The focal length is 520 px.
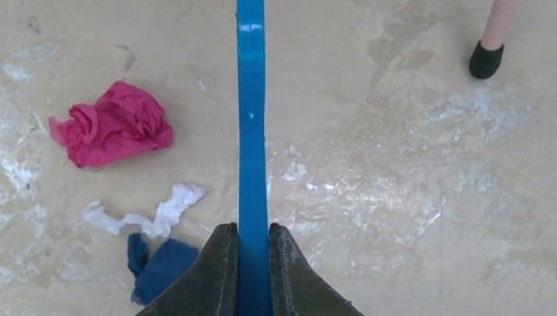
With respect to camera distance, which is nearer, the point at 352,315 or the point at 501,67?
the point at 352,315

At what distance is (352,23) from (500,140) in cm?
13.5

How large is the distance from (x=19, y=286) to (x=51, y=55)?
0.521ft

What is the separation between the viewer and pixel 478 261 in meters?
0.363

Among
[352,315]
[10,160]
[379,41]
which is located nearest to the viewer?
[352,315]

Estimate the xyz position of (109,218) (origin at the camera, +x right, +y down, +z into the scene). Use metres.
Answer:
(-0.115, 0.041, 0.346)

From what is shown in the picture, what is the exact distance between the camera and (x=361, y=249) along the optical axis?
0.358m

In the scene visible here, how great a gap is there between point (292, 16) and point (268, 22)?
18mm

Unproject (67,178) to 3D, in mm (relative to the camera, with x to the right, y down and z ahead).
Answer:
(-144, 14, 347)

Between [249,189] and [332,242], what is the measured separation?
0.225m

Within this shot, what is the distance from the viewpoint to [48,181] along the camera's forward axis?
34.6cm

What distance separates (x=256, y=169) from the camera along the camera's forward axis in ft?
0.480

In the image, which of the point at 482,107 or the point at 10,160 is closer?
the point at 10,160

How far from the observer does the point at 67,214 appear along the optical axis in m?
0.344

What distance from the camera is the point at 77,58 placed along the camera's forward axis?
35.8cm

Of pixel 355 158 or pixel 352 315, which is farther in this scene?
pixel 355 158

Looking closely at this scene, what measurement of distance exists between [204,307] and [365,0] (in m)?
0.333

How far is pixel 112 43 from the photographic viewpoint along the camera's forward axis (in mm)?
361

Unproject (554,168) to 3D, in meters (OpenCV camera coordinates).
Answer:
(0.196, 0.008, 0.376)

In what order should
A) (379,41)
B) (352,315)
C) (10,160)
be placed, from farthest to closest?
(379,41) > (10,160) > (352,315)

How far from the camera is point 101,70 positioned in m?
0.358

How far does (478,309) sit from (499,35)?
185mm

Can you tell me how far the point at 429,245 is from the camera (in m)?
0.362
